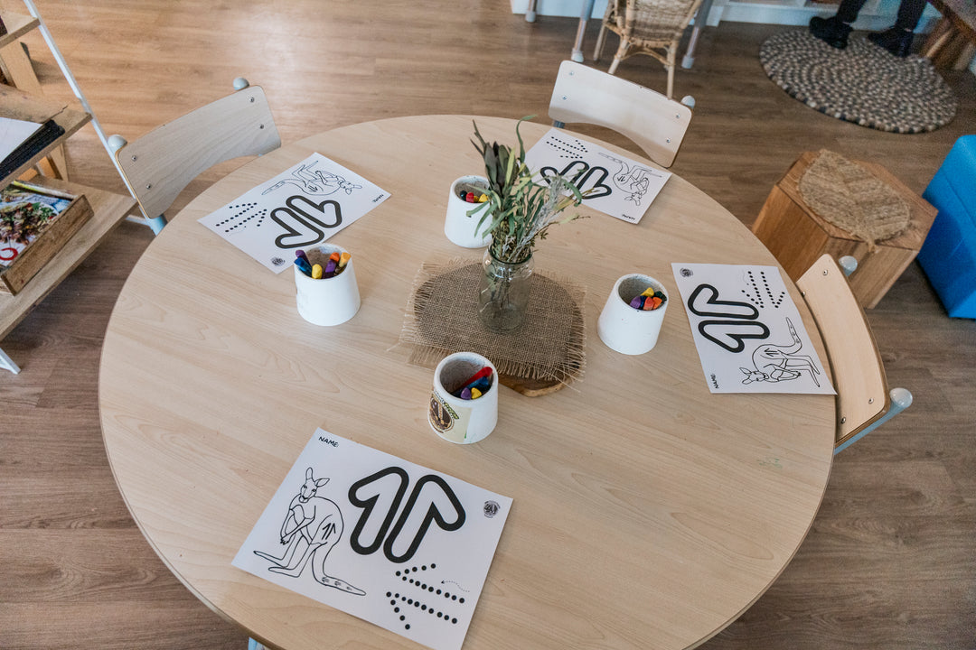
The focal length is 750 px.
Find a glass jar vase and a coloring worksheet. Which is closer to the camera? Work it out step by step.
Glass jar vase: pixel (503, 292), depth ≈ 113.2 cm
Coloring worksheet: pixel (294, 211), depth ≈ 130.2 cm
Comparison: 113.2 < 130.2
Closer: glass jar vase
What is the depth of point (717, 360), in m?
1.16
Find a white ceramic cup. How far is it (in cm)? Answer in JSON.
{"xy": [460, 409], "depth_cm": 97.8}
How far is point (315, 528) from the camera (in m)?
0.95
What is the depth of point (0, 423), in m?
1.67
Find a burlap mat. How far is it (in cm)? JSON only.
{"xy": [510, 351], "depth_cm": 113.9}
